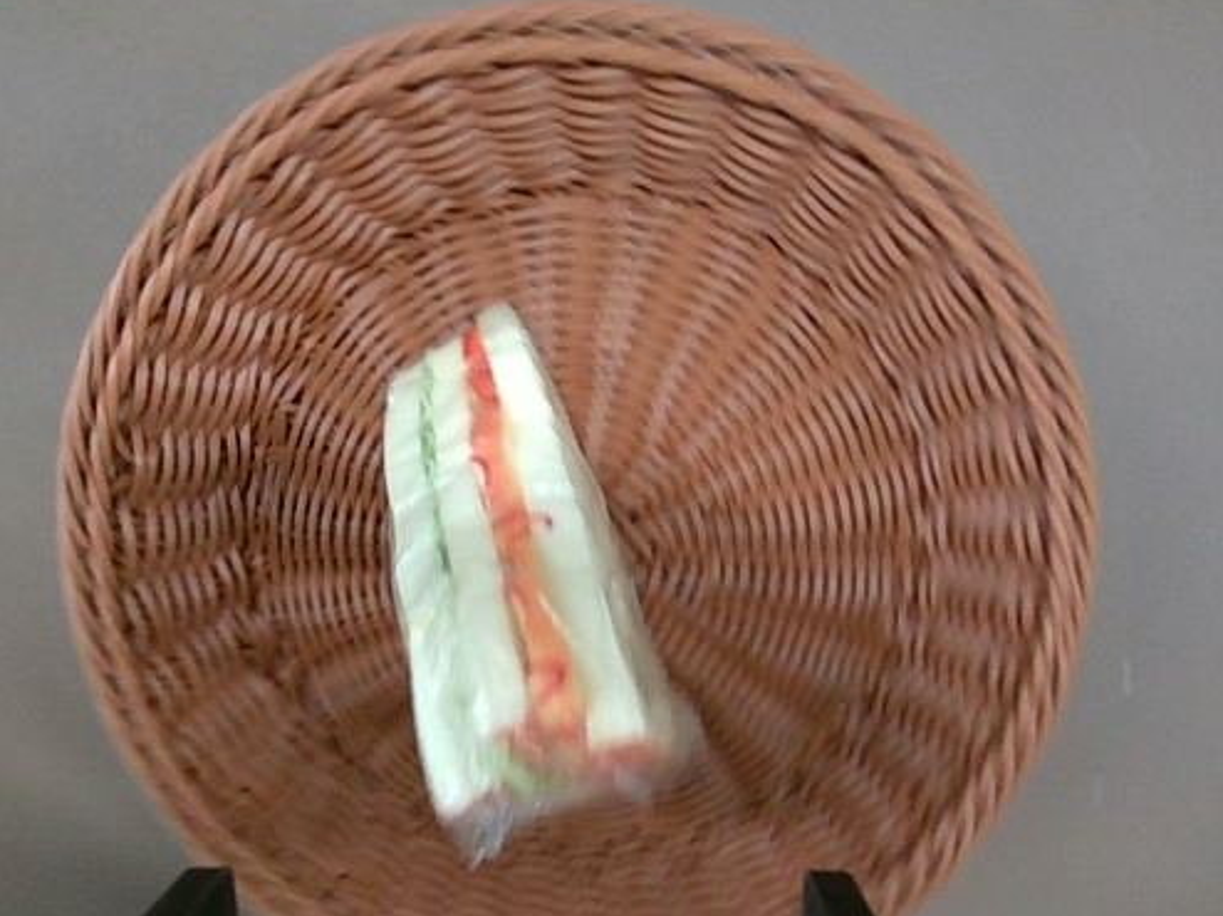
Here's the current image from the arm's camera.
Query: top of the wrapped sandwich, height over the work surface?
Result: 13.2 centimeters
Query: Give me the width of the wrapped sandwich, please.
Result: 5.5 centimeters
